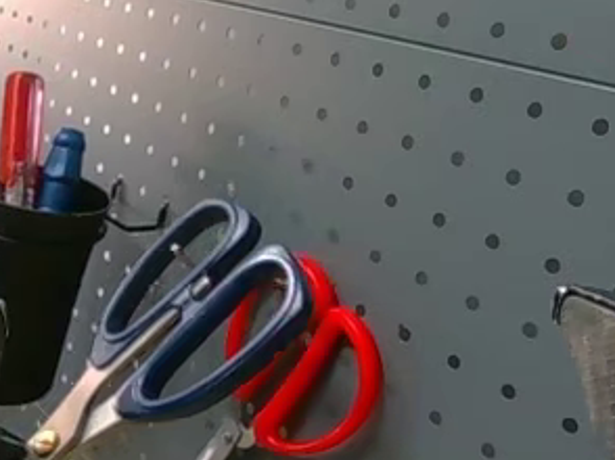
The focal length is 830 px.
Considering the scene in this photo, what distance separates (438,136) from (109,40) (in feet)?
0.796

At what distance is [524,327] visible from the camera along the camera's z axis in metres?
0.293

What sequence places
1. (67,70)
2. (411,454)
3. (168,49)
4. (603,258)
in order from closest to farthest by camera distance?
(603,258) < (411,454) < (168,49) < (67,70)

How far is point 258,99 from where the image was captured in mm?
386

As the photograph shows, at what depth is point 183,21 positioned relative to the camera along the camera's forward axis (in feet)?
1.400

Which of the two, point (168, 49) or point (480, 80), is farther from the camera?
point (168, 49)

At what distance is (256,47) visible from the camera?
0.386m

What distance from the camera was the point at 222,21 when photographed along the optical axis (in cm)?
40.4

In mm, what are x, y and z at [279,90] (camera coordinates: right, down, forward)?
(-13, -63, 376)

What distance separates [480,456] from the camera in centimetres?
30.4

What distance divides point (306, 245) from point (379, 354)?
0.194 feet

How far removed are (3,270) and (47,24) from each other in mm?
217

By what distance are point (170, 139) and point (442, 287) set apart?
18.4cm

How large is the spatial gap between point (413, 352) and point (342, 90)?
0.111 meters

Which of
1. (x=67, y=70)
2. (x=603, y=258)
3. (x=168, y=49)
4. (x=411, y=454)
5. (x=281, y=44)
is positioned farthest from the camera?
(x=67, y=70)

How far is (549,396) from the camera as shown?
28.7 cm

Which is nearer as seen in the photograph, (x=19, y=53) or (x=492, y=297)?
(x=492, y=297)

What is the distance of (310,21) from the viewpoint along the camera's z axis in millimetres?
365

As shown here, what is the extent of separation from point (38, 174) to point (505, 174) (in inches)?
9.49

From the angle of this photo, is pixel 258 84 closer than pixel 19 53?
Yes

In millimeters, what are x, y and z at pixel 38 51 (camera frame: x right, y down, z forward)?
(-181, -121, 542)

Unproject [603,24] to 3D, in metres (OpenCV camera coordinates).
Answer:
(0.092, -0.065, 0.275)

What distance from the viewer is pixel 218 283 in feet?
0.994
